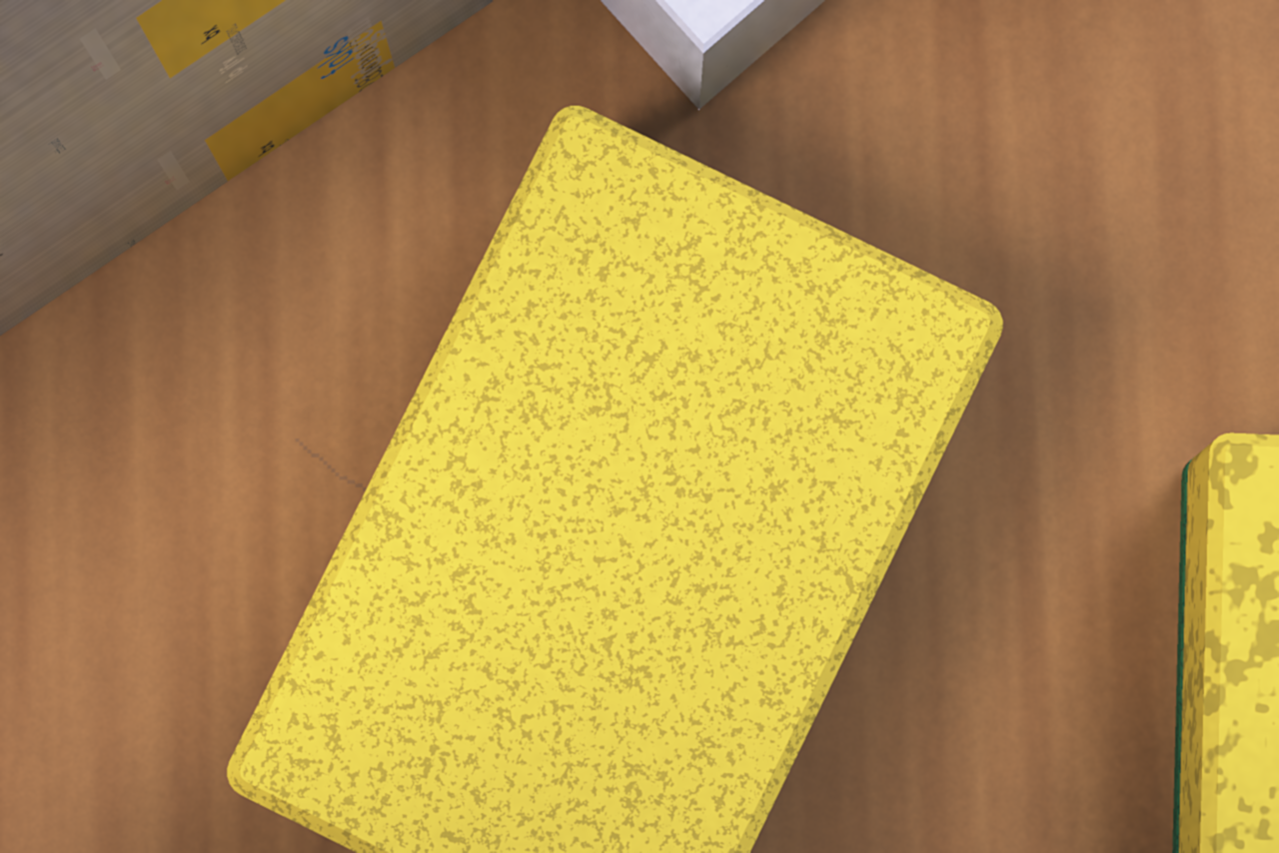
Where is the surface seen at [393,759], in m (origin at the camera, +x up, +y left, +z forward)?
(-0.046, 0.034, 0.525)

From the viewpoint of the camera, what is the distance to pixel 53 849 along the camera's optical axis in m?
0.562

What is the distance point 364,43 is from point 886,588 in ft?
0.371

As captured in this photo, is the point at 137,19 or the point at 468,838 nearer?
the point at 137,19

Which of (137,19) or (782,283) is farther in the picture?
(782,283)

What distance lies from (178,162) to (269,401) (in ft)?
0.144

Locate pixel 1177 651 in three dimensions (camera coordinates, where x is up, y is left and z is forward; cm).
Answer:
(-3.4, -8.1, 56.5)

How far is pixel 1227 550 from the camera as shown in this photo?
0.537 metres

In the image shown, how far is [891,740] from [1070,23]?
0.373 ft

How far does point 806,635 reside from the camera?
52.7 cm

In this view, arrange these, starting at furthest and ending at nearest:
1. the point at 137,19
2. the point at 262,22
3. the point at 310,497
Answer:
1. the point at 310,497
2. the point at 262,22
3. the point at 137,19

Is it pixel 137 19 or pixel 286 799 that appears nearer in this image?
pixel 137 19

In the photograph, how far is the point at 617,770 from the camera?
1.721 ft

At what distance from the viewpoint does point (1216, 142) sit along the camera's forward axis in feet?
1.891

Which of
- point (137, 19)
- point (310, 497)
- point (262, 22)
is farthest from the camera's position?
point (310, 497)

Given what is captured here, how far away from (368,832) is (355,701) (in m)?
0.018

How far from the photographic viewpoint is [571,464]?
53.0 centimetres

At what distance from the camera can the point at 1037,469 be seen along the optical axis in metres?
0.570

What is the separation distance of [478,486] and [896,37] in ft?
0.343

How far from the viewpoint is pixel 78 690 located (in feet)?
1.855

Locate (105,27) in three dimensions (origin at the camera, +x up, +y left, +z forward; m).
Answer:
(0.049, 0.066, 0.466)

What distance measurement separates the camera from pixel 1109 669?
56.6 centimetres

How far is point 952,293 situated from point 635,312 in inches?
1.78
